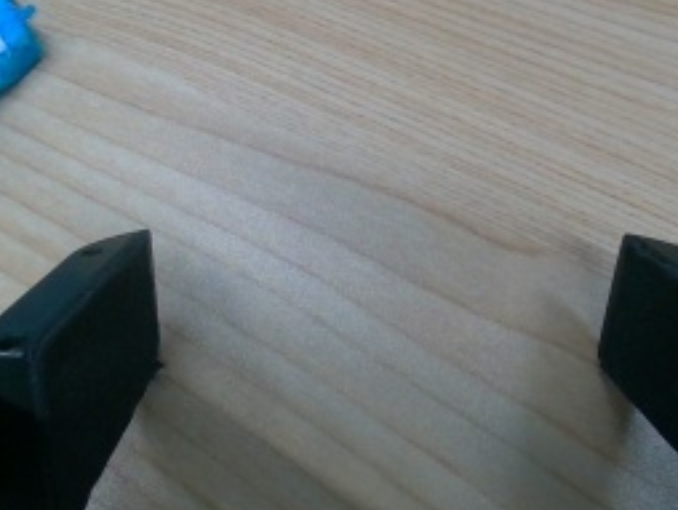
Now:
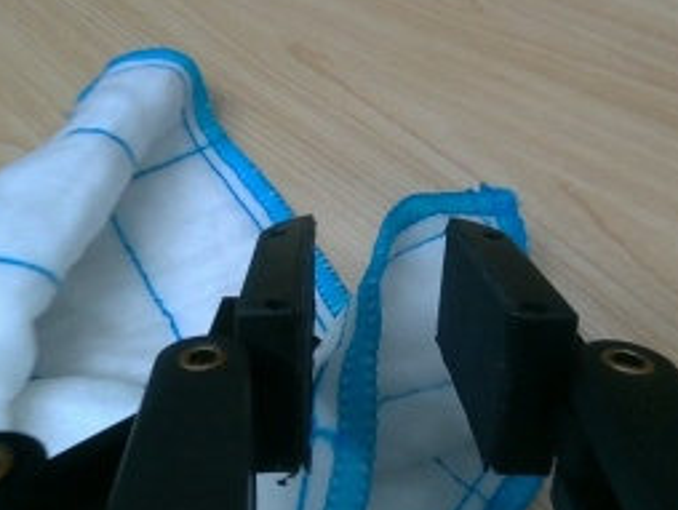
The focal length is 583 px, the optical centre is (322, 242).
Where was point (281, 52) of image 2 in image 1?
out of view
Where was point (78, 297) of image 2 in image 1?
out of view
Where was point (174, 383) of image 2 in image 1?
on the gripper
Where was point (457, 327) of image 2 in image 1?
on the gripper
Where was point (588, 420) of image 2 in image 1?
on the gripper
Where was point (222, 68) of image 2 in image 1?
out of view
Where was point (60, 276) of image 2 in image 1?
out of view
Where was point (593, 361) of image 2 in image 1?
on the gripper
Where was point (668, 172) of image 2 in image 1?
out of view
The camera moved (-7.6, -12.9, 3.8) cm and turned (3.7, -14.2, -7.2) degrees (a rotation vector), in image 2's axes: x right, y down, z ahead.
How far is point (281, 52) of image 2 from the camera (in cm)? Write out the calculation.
Match in image 1: out of view, so can't triangulate
Depth ≈ 23.0 cm
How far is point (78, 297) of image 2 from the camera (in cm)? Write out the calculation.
Match in image 1: out of view, so can't triangulate
Depth ≈ 16.4 cm
